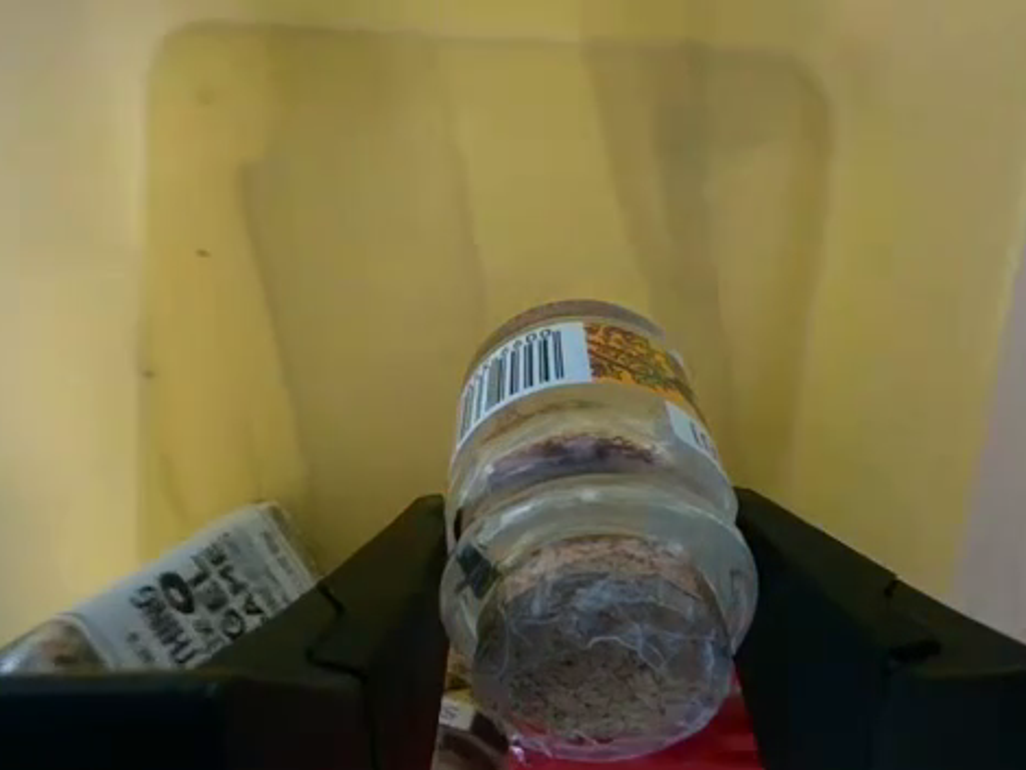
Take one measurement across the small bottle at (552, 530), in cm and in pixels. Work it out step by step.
True size ~ 3.4 cm
Edges: (448, 530), (736, 530)
Size in pixels = 736 - 448 = 288 px
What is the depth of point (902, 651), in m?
0.061
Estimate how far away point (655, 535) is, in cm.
7.6
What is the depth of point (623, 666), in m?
0.077
